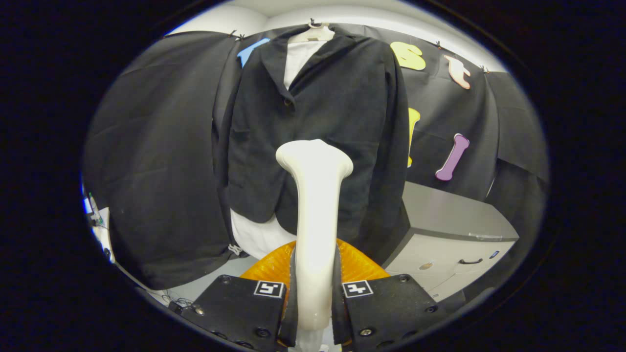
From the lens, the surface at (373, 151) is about 28.4 centimetres away.
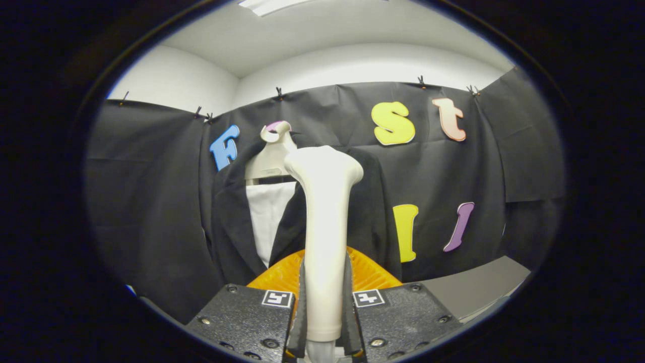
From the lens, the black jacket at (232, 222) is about 27.3 centimetres away.
